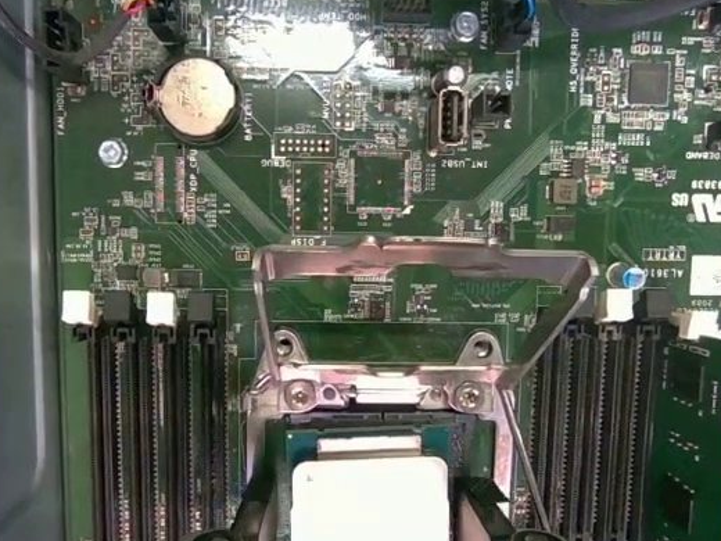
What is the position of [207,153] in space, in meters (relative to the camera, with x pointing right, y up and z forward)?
(-0.042, 0.032, 0.150)

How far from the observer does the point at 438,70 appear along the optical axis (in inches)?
6.06

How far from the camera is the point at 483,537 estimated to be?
11.6 centimetres

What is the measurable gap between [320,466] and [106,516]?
66mm

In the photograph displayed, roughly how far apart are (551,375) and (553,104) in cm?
7.6

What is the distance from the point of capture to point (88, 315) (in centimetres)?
13.3

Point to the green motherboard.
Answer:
[351,156]

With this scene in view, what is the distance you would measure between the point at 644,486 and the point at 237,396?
0.120 meters

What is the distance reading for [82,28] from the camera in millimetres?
145

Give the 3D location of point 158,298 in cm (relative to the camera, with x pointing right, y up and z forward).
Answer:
(-5.0, -0.7, 13.3)

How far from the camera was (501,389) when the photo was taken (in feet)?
0.512

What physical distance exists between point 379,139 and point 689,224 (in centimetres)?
9.3

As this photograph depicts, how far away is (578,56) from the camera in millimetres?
157

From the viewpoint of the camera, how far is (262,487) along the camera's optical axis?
13.7 centimetres

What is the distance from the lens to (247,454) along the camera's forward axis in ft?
0.504
